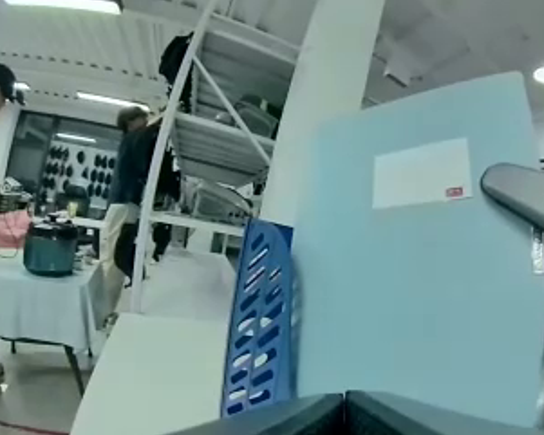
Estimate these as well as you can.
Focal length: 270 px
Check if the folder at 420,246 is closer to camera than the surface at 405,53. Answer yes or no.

yes

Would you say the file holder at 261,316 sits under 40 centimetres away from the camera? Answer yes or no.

yes

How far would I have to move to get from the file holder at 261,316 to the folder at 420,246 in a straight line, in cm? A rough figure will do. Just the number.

18

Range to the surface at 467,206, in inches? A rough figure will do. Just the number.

7

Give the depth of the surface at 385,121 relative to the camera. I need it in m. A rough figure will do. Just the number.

0.25

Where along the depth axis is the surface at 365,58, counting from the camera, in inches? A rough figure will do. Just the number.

42

